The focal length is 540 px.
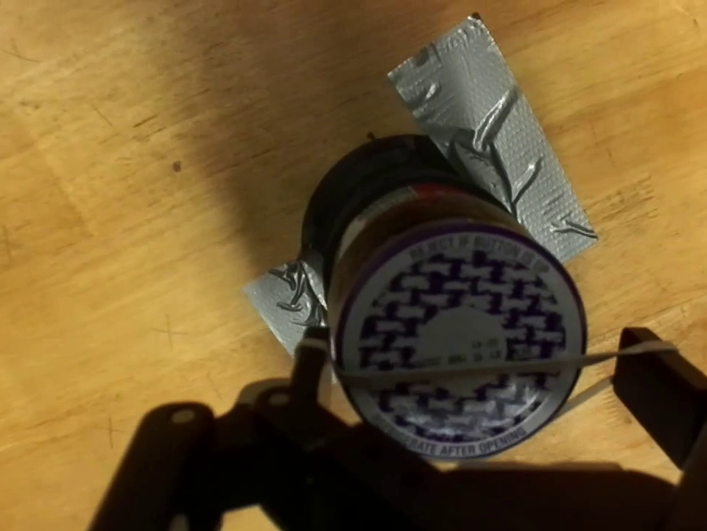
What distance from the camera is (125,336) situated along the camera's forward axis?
28.1 cm

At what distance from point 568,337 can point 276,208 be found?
160mm

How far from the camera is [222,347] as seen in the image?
28.3cm

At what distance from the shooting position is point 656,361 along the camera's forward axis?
13.6 cm

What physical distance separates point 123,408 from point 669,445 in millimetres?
259

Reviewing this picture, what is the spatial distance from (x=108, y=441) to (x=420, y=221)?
9.35 inches

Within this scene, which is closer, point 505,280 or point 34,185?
point 505,280

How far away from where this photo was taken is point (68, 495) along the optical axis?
0.306 m

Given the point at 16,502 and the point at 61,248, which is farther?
the point at 16,502

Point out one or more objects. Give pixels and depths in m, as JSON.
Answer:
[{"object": "pale elastic", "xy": [479, 369], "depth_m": 0.147}]

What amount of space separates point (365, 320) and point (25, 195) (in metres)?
0.203

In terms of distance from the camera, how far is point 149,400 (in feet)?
0.955

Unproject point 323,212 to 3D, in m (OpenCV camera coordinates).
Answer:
(-0.014, -0.025, 0.253)

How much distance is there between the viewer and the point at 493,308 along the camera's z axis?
0.469 feet

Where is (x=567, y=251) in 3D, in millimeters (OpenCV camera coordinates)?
(109, -7, 271)

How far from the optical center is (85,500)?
0.307 m

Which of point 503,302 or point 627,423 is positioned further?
point 627,423

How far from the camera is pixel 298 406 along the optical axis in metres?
0.114
